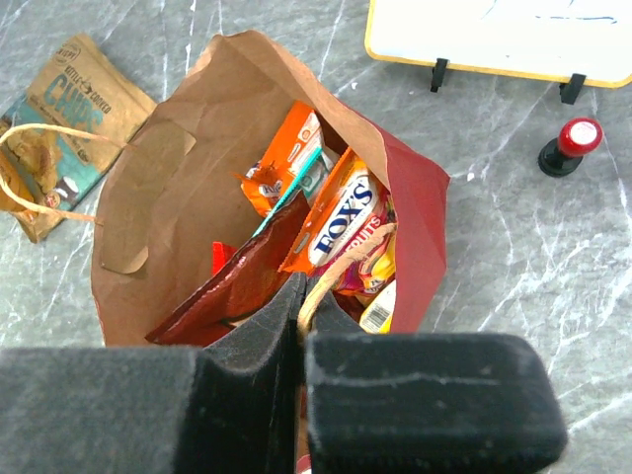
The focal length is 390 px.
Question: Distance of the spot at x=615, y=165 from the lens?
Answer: 16.7 inches

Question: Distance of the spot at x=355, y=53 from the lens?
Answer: 20.6 inches

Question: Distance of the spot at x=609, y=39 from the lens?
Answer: 15.8 inches

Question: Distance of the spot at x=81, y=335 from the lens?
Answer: 21.5 inches

